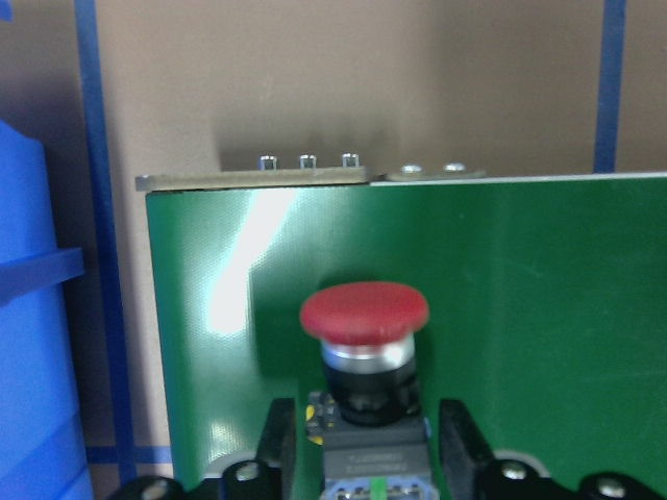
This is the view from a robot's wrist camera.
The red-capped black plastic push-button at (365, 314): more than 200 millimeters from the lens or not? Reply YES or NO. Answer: NO.
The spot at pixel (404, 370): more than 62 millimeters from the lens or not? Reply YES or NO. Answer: YES.
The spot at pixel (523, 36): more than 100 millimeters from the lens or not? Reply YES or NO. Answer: YES.
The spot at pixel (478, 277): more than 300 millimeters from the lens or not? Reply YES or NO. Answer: NO.
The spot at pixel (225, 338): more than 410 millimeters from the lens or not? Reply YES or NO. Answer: NO.
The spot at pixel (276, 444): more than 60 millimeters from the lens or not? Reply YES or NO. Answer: YES.
